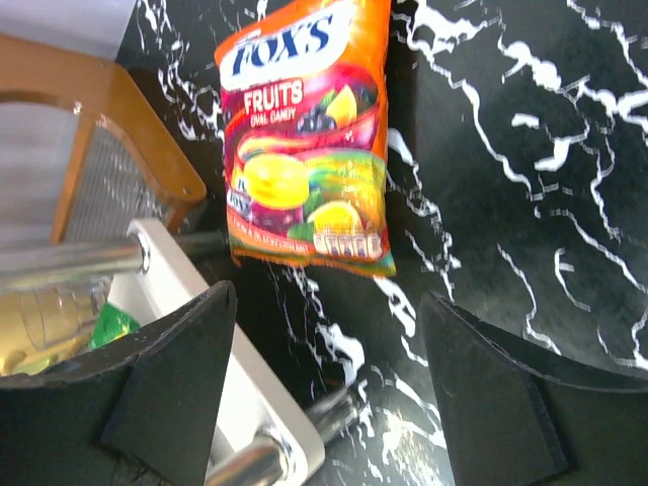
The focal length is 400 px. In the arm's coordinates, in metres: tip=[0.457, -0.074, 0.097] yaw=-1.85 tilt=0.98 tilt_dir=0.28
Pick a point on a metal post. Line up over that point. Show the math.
Metal post: pixel (259, 465)
Where the gripper would land: (421, 271)
Gap right in the picture ≈ -0.045 m
Gap up in the picture ≈ -0.089 m
Picture right, in the arm's axes = (cos(yaw), sin(yaw)) = (cos(-1.85), sin(-1.85)) = (-0.276, -0.961)
Picture up, in the arm's axes = (-sin(yaw), cos(yaw)) = (0.961, -0.276)
Move = gap right × picture right + gap up × picture up = -0.045 × (-0.276, -0.961) + (-0.089) × (0.961, -0.276) = (-0.073, 0.068) m
Goal = tip + move = (0.457, -0.074) + (-0.073, 0.068) = (0.384, -0.006) m
Distance to move = √((-0.073)² + 0.068²) = 0.100 m
Already lined up (within 0.02 m)? 0.100 ≥ 0.02, so no
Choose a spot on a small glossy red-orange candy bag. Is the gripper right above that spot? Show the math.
Small glossy red-orange candy bag: pixel (305, 93)
Where the gripper would land: (421, 271)
Gap right in the picture ≈ -0.048 m
Gap up in the picture ≈ 0.093 m
Picture right, in the arm's axes = (cos(yaw), sin(yaw)) = (cos(-1.85), sin(-1.85)) = (-0.276, -0.961)
Picture up, in the arm's axes = (-sin(yaw), cos(yaw)) = (0.961, -0.276)
Move = gap right × picture right + gap up × picture up = -0.048 × (-0.276, -0.961) + 0.093 × (0.961, -0.276) = (0.103, 0.020) m
Goal = tip + move = (0.457, -0.074) + (0.103, 0.020) = (0.560, -0.054) m
Distance to move = √(0.103² + 0.020²) = 0.105 m
Lined up (within 0.02 m)? 0.105 ≥ 0.02, so no
